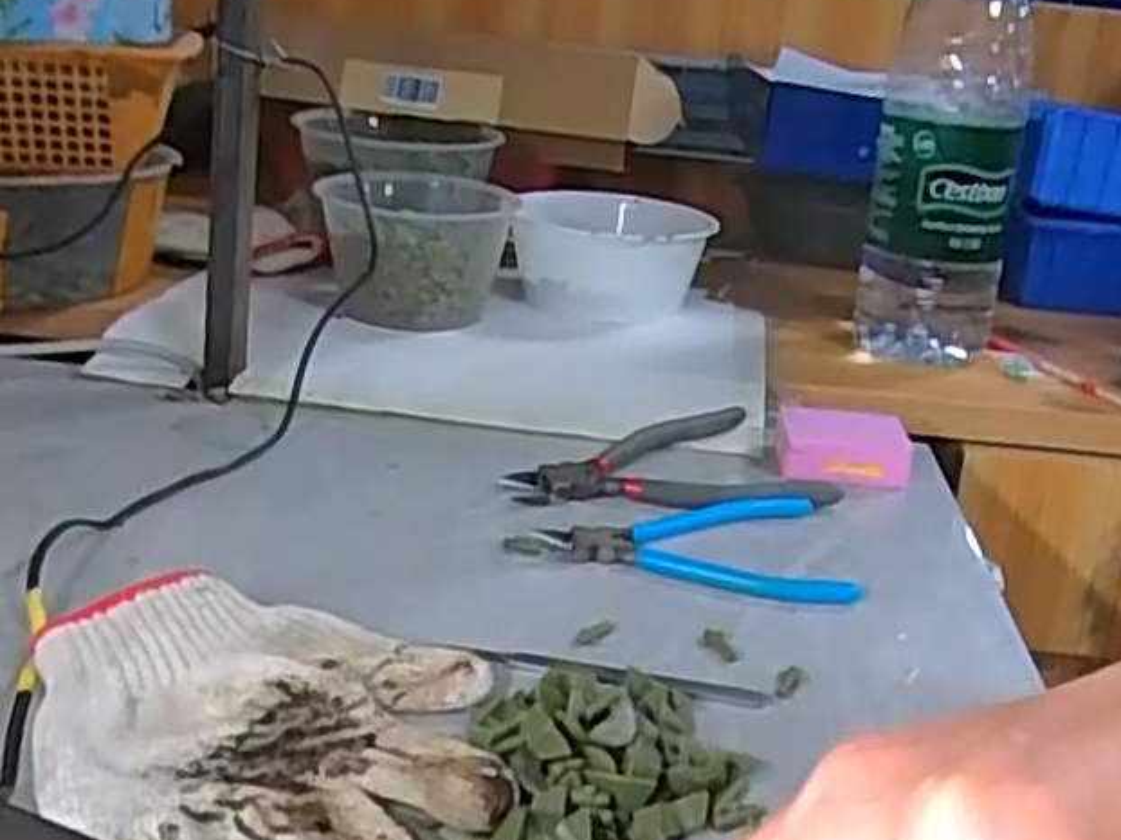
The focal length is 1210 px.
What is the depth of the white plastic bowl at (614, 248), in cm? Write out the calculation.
Edge pixels: (510, 230), (700, 259)
True span: about 15.1 cm
Span in the image = sqrt((700 - 510)^2 + (259 - 230)^2) = 192 px
Distance from the camera = focal length * true span / span in the image = 1210 * 15.1 / 192 = 95.2 cm
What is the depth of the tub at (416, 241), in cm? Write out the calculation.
Edge pixels: (316, 196), (515, 197)
True span: about 14.4 cm
Span in the image = sqrt((515 - 316)^2 + (197 - 196)^2) = 199 px
Distance from the camera = focal length * true span / span in the image = 1210 * 14.4 / 199 = 87.6 cm
